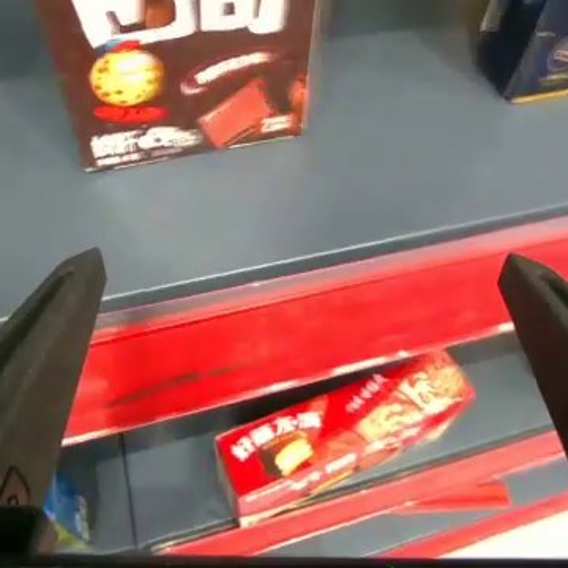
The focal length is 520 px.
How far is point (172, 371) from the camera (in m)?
0.177
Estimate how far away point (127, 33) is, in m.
0.160
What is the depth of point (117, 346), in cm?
16.6
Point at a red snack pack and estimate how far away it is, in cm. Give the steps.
Location: (343, 434)
Opposite edges: (231, 481), (472, 387)
Span in the image = sqrt((472 - 231)**2 + (481 - 387)**2) = 259 px
Physical span ~ 24.0 cm
Distance = focal length * physical span / span in the image = 520 * 24.0 / 259 = 48.2 cm
